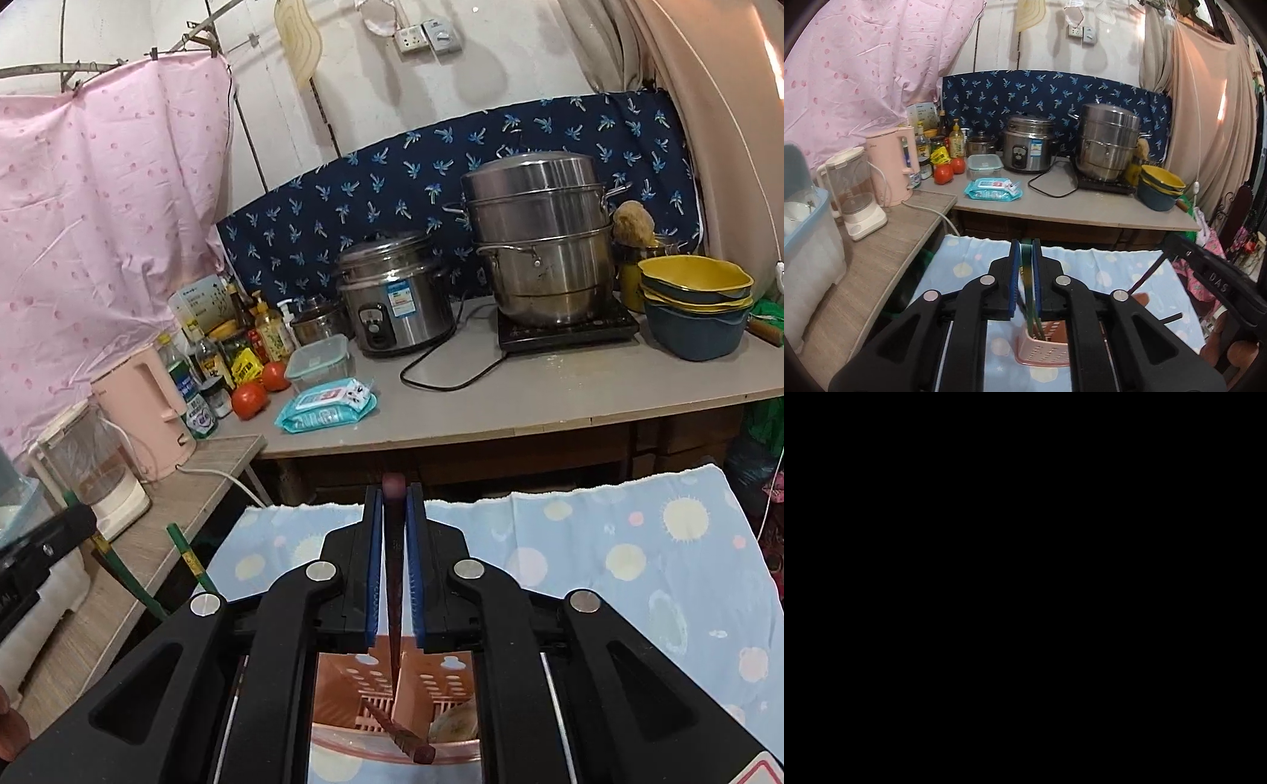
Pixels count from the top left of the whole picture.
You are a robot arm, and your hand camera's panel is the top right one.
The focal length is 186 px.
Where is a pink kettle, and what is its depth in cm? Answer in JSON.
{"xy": [892, 163], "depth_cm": 46.1}
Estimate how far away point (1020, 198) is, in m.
0.670
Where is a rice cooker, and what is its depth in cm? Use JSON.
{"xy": [1028, 148], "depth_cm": 79.1}
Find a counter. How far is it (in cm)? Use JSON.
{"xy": [1085, 208], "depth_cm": 65.2}
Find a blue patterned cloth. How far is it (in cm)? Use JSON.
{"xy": [971, 265], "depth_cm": 40.0}
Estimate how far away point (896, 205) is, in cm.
51.0
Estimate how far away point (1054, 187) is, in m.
0.770
